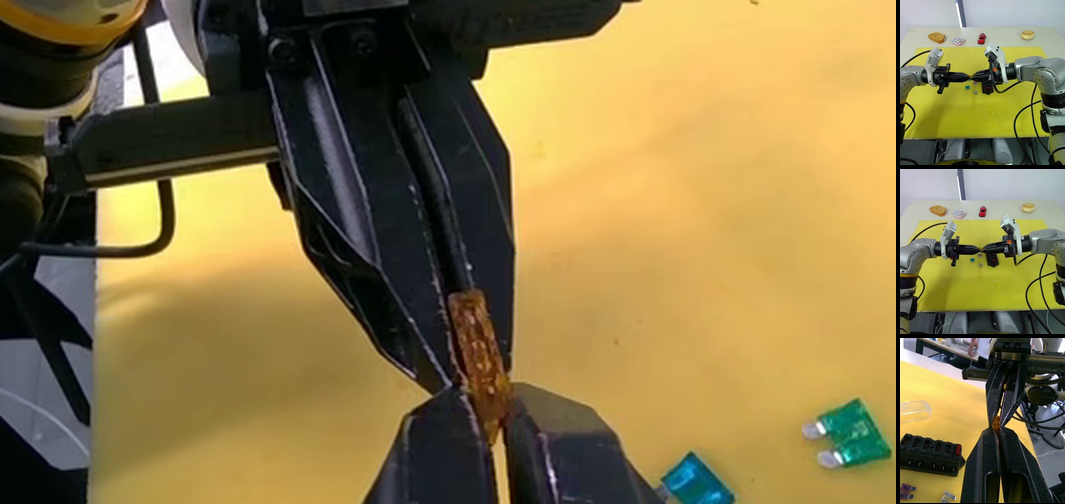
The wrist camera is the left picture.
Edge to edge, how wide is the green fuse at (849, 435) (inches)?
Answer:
0.7
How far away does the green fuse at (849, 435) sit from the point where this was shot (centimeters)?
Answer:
22.1
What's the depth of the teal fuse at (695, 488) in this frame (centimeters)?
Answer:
22.0
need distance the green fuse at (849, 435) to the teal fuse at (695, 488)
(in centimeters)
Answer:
4.6
